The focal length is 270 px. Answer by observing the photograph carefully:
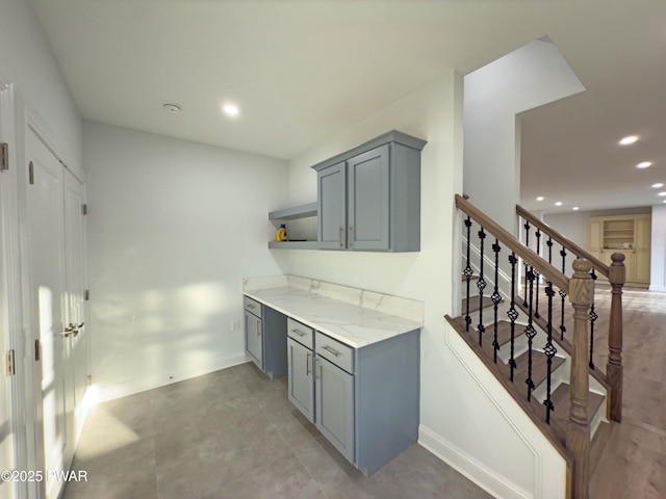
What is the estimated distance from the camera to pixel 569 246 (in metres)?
2.58

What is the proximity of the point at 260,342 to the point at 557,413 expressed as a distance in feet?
8.55

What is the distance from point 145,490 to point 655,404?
4.02 meters

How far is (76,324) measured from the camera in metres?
2.07

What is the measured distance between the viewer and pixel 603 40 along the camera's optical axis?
1.55m

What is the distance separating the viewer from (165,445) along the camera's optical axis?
2.07m

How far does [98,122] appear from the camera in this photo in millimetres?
2590

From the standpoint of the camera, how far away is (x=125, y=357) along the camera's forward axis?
2.74m

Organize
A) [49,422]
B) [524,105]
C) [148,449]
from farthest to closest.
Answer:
[524,105]
[148,449]
[49,422]

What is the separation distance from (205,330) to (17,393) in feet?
6.84

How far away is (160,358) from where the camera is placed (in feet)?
9.59

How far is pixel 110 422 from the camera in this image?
7.66 feet

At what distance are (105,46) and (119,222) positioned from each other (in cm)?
162

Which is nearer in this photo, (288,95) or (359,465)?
(359,465)

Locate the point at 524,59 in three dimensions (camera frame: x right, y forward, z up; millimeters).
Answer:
(1744, 2471, 1725)

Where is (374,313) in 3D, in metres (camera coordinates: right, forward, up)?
(0.36, 2.36, -0.55)

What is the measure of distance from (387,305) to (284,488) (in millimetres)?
1422

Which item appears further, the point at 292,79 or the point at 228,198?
the point at 228,198

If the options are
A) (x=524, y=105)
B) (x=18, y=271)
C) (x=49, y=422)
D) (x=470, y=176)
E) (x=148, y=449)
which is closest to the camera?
(x=18, y=271)

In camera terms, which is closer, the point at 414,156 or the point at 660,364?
the point at 414,156

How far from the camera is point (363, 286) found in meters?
2.62

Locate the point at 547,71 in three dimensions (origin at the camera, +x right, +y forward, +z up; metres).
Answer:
(1.81, 2.29, 1.51)

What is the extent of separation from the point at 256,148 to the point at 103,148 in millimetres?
1471
